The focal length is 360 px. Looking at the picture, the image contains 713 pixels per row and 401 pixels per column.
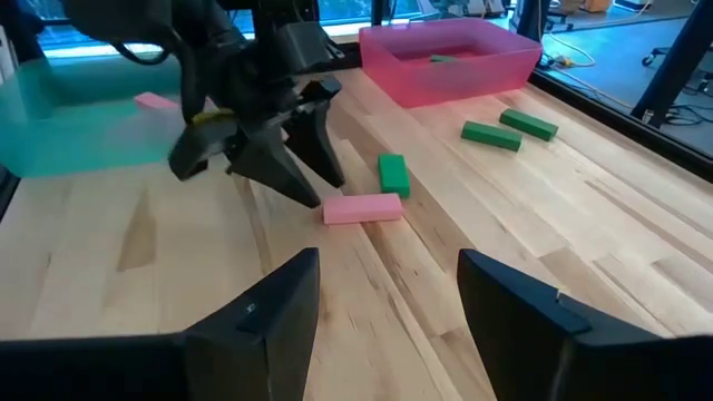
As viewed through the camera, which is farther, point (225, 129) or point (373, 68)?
point (373, 68)

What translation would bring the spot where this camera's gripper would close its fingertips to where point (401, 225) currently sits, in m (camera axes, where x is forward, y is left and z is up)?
(0.241, -0.025, -0.005)

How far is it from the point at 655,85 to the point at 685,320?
2.259 m

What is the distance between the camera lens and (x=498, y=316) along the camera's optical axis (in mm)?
83

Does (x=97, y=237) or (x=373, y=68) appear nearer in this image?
(x=97, y=237)

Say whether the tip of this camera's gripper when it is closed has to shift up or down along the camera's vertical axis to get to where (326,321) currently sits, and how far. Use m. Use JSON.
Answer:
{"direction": "down", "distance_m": 0.072}

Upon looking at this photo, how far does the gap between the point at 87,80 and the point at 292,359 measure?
0.583 m

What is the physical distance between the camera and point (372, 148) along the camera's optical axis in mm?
452

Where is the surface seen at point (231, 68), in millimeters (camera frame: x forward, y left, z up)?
(284, 105, 104)

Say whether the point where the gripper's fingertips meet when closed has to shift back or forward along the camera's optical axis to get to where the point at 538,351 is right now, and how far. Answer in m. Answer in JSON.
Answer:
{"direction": "back", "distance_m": 0.041}

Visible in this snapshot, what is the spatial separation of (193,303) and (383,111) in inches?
14.21

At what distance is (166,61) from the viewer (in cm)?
50.7

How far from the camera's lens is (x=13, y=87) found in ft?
1.393

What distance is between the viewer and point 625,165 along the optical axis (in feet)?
1.450

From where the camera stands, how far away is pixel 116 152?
39.3 cm

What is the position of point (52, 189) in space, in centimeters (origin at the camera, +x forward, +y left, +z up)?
(37.4, 32.5, 1.1)

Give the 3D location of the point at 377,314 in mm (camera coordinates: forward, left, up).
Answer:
(277, -10, -87)

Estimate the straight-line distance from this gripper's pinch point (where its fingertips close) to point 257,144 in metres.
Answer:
0.198

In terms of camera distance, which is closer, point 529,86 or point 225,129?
point 225,129

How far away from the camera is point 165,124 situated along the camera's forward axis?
1.282 ft

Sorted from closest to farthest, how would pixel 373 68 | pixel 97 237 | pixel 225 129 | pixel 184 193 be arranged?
pixel 225 129, pixel 97 237, pixel 184 193, pixel 373 68

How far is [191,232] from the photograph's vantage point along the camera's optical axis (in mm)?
335

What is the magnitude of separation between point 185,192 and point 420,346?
0.280m

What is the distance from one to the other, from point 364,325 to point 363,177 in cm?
18.2

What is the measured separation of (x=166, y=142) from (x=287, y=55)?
0.736 ft

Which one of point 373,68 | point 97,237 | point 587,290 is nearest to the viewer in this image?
point 587,290

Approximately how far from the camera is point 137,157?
15.95 inches
